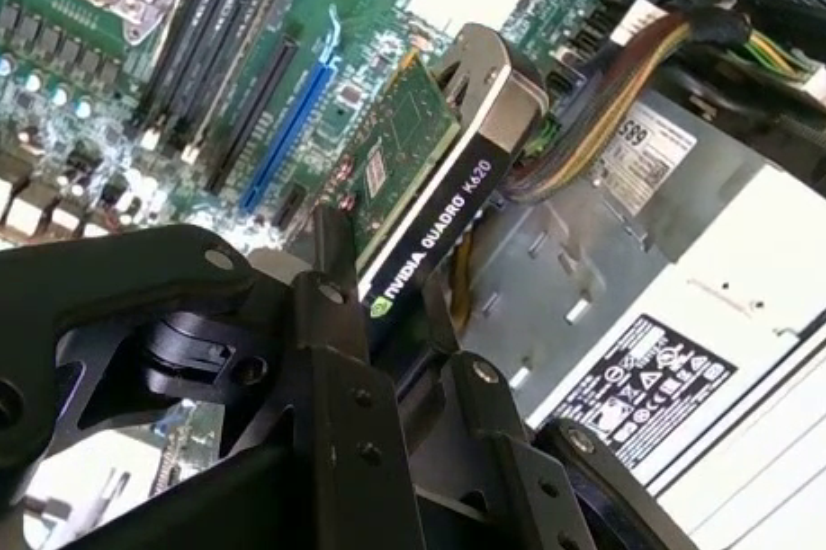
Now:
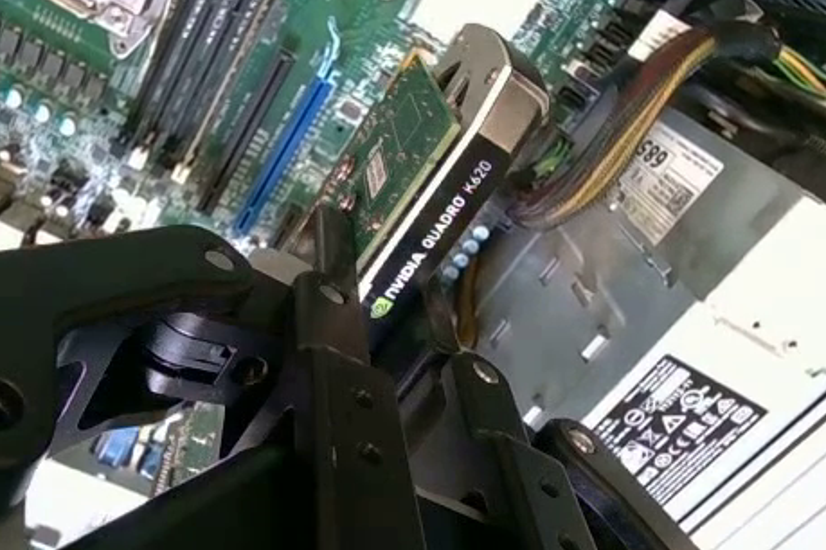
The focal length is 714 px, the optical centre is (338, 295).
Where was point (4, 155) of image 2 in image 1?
[23, 137]
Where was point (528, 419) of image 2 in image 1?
[516, 380]
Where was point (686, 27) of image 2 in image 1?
[663, 14]
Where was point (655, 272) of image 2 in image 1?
[633, 239]
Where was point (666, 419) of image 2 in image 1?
[644, 376]
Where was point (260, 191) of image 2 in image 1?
[264, 171]
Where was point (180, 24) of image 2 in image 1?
[191, 12]
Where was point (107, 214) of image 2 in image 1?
[120, 194]
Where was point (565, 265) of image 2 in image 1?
[553, 237]
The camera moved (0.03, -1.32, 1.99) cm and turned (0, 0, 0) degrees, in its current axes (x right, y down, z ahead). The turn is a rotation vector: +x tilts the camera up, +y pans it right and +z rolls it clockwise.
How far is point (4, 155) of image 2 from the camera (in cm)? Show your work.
In image 1: (23, 137)
Lens distortion: small
Corrected for the turn = (23, 137) rotated by (0, 0, 0) degrees = (23, 137)
Parallax in x = 23 − 4 = 19 px
Pixels from centre = 23 − 338 = -315 px
Depth = (focal length × move right − pixels from centre × move ahead) / parallax = (714 × 0.03 − (-315) × 1.99) / 19 = (21.42 − (-626.85)) / 19 = 648.27 / 19 = 34.1 cm
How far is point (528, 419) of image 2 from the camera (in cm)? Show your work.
In image 1: (516, 380)
Lens distortion: small
Corrected for the turn = (516, 380) rotated by (0, 0, 0) degrees = (516, 380)
Parallax in y = 380 − 419 = -39 px
Pixels from centre = 380 − 295 = 85 px
Depth = (focal length × move down − pixels from centre × move ahead) / parallax = (714 × (-1.32) − 85 × 1.99) / (-39) = (-942.48 − 169.15) / (-39) = -1111.63 / (-39) = 28.5 cm
